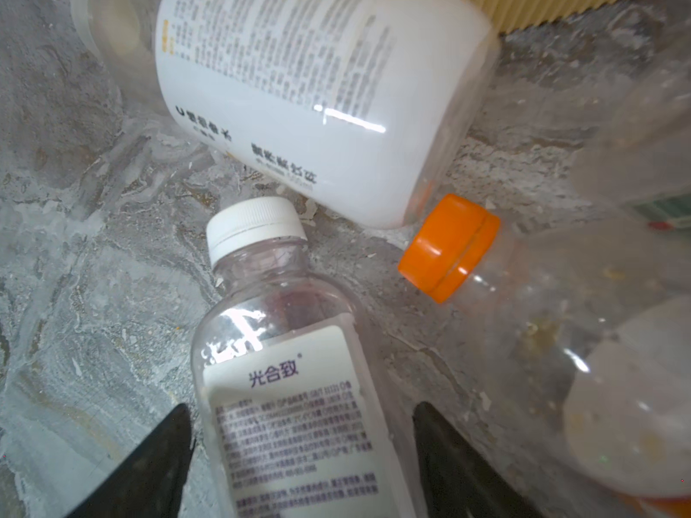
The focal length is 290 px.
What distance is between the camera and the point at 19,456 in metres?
0.15

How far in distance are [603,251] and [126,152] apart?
248mm

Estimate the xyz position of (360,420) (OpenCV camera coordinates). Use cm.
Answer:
(0.4, 4.3, 8.4)

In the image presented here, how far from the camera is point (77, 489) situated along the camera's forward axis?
141 mm

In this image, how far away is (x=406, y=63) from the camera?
74 mm

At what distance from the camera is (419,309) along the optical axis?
13.0 cm

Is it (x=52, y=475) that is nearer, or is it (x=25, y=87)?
(x=52, y=475)

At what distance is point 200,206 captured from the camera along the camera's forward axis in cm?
15.3

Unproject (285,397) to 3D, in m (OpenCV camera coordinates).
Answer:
(-0.018, 0.038, 0.084)

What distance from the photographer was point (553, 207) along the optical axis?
130 millimetres

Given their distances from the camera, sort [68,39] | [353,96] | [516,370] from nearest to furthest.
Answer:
[353,96] → [516,370] → [68,39]

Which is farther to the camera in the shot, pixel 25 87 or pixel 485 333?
pixel 25 87

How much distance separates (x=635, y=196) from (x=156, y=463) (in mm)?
181

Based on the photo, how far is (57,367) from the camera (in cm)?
15.3

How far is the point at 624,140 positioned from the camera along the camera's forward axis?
12.9 cm

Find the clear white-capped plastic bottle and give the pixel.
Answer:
[279,314]

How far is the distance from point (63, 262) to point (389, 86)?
0.707 ft

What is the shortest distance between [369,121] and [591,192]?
102 millimetres
